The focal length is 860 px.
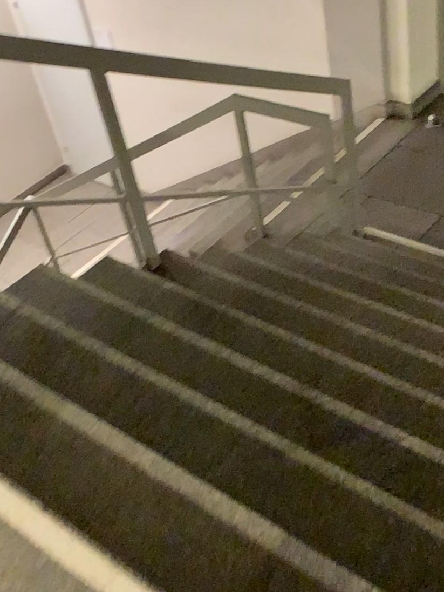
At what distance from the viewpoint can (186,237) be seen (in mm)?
4278

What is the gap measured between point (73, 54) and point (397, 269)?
70.6 inches

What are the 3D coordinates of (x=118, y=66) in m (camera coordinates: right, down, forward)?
(-0.35, -0.77, 2.89)

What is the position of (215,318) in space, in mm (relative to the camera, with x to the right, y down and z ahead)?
(-22, 74, 2897)

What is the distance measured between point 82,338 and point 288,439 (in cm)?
71

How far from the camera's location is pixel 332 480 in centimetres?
196

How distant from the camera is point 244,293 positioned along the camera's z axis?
319cm

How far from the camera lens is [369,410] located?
94.1 inches

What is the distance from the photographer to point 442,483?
2085 mm

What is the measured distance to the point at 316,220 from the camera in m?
4.42

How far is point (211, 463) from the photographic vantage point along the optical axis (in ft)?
6.64

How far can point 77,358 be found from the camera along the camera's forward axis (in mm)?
2416

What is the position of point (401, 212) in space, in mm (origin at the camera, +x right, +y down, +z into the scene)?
(1043, -484, 4979)

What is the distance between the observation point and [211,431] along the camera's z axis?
2.14 m
